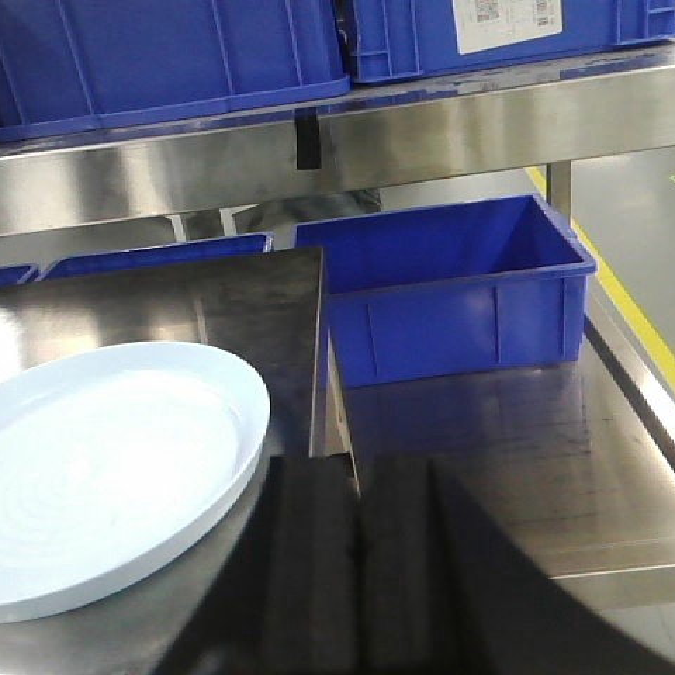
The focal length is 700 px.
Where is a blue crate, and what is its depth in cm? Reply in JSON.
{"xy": [400, 38], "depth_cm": 65.2}
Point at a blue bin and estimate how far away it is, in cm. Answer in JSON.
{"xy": [471, 287], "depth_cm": 104.2}
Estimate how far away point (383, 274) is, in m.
1.329
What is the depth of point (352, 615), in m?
0.079
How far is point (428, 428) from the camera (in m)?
1.021
